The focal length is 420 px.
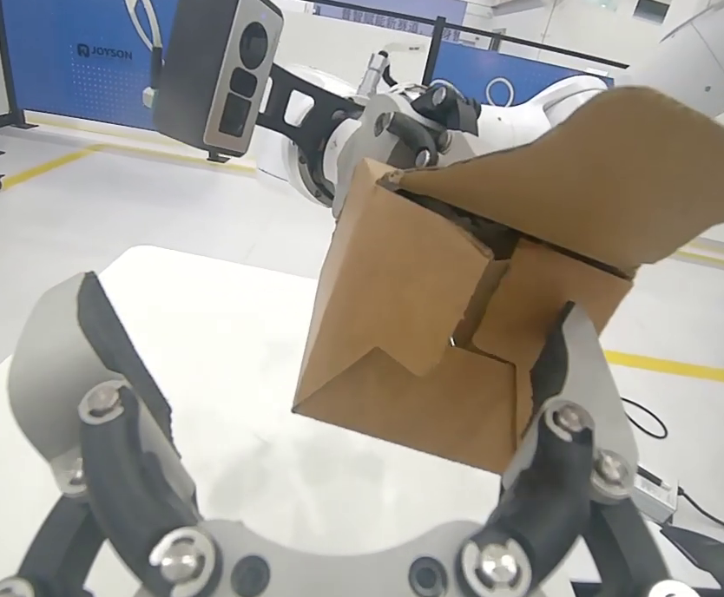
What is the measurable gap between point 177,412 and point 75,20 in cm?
340.9

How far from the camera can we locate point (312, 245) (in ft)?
7.159

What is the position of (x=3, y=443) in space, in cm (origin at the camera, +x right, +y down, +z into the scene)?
(-32.6, 13.3, 35.3)

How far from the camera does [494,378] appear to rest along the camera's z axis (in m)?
0.130

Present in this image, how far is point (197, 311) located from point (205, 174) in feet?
8.188

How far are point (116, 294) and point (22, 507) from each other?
12.27 inches

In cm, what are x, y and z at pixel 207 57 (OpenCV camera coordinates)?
(-6.1, -9.5, 15.7)

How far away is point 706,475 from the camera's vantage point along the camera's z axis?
1361 millimetres

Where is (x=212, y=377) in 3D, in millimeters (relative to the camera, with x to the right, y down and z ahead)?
(-177, 93, 485)

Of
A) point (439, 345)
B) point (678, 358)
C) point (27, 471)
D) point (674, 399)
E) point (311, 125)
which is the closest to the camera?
point (439, 345)

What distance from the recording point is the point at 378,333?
0.119 metres

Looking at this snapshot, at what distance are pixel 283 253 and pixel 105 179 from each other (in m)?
1.327

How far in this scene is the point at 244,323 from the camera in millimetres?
580

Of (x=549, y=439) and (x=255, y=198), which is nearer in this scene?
(x=549, y=439)

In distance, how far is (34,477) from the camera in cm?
33.7

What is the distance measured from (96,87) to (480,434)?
3657 mm

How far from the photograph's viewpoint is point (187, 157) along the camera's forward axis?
2995mm

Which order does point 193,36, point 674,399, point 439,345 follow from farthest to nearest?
point 674,399, point 193,36, point 439,345

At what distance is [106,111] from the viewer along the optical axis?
2901 mm

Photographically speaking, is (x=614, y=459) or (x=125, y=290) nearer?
(x=614, y=459)

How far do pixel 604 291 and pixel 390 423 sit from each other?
75 mm

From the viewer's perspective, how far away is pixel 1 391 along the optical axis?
394 millimetres
